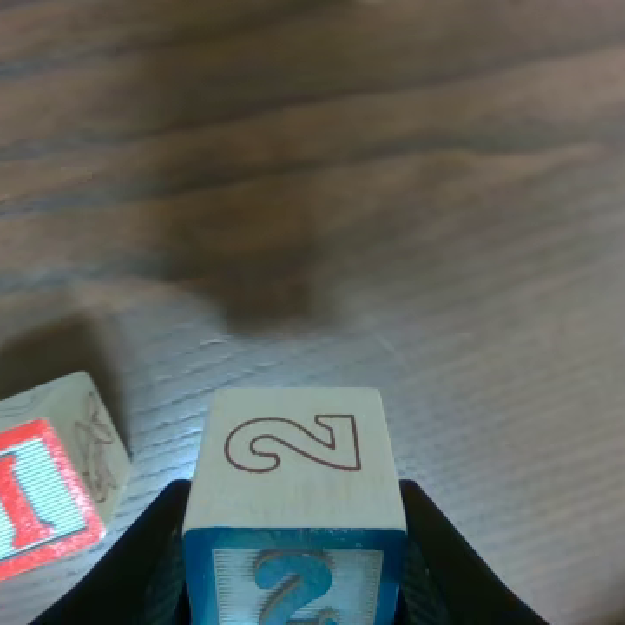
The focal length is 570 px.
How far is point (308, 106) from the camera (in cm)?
13.1
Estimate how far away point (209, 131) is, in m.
0.130
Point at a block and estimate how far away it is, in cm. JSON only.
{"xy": [296, 519], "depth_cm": 7.3}
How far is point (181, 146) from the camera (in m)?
0.130
